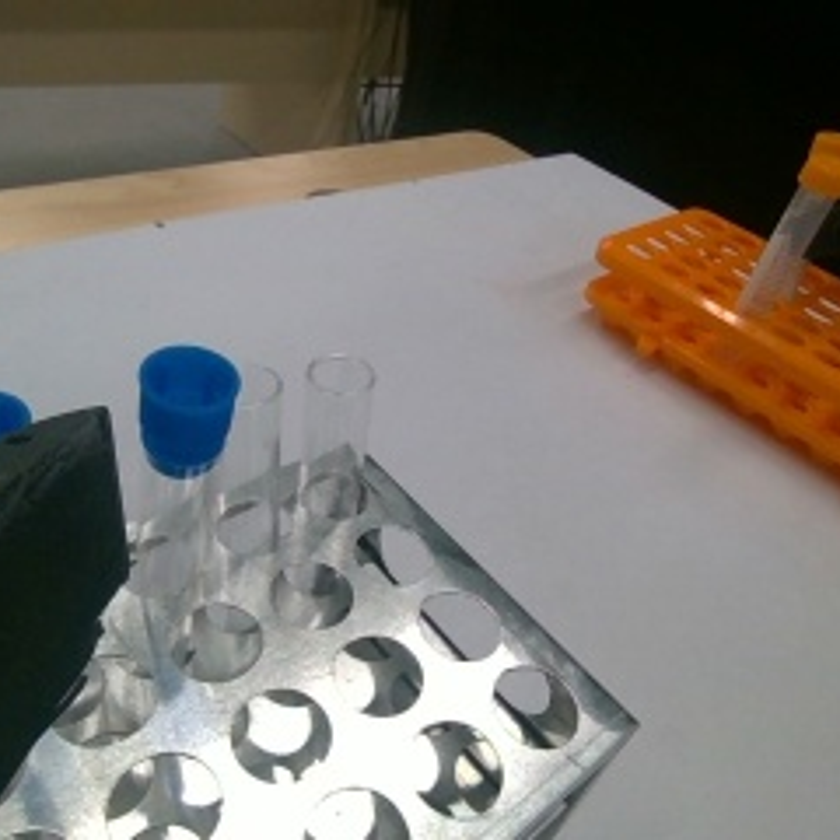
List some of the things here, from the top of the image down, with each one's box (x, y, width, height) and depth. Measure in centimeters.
1. clear glass test tube: [298, 354, 76, 164], 16.3 cm
2. clear glass test tube: [214, 360, 70, 196], 16.9 cm

